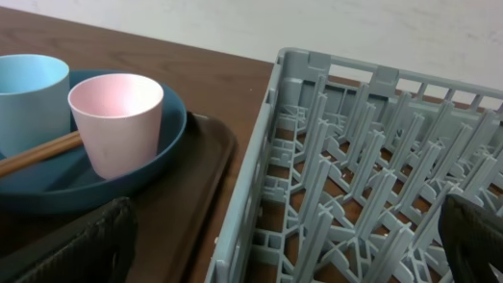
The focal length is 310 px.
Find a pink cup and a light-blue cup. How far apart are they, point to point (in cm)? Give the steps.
Pink cup: pixel (115, 99), depth ≈ 30.3 cm
Light-blue cup: pixel (21, 80), depth ≈ 29.5 cm
Difference in the image plane ≈ 8.9 cm
Depth difference = 30.3 − 29.5 = 0.8 cm
Distance = √(difference in the image plane² + depth difference²) = √(8.9² + 0.8²) = 8.9 cm
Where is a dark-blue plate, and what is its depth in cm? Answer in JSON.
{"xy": [82, 191], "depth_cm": 22.8}
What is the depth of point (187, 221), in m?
0.274
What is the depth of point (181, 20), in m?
0.589
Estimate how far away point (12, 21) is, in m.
0.566
